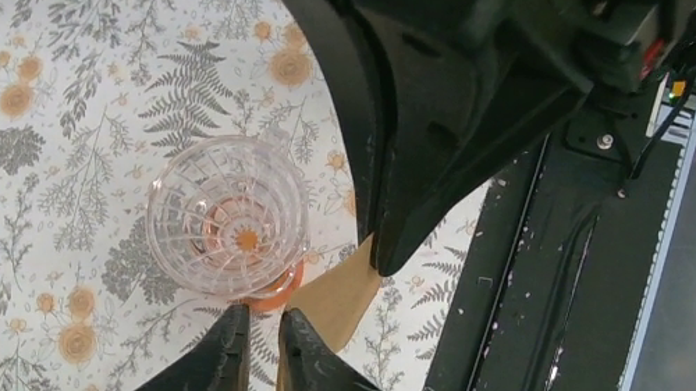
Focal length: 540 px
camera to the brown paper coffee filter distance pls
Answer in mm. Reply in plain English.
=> Somewhere near 184 millimeters.
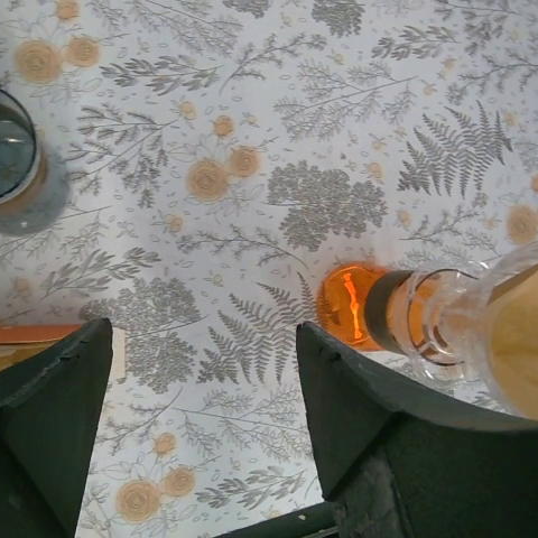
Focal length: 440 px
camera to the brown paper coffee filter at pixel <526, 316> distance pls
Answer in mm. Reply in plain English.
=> Somewhere near 215 millimeters.
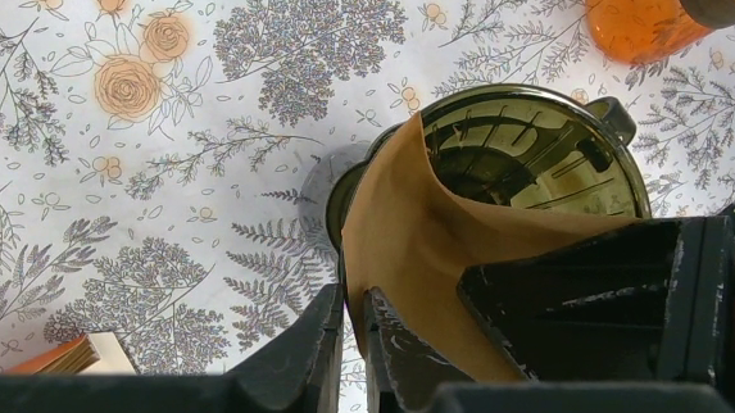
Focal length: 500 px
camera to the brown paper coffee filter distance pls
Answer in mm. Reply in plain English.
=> Somewhere near 178 millimeters.
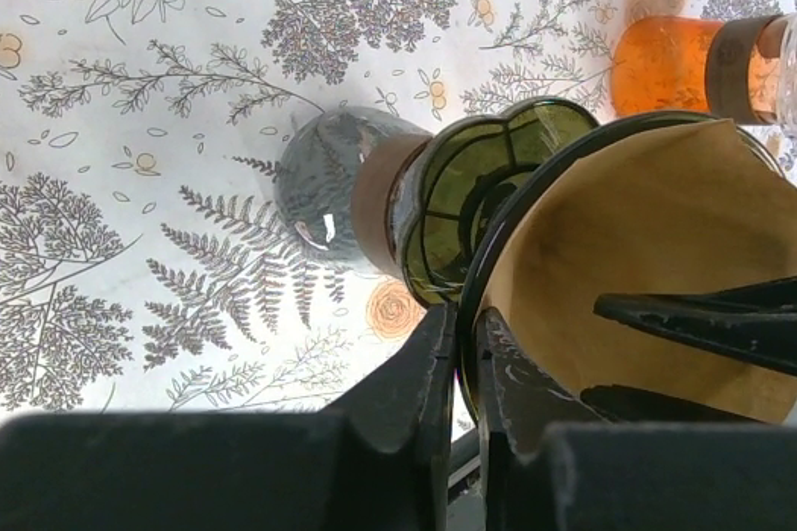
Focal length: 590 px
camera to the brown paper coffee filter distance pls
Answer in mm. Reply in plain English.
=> Somewhere near 177 millimeters.
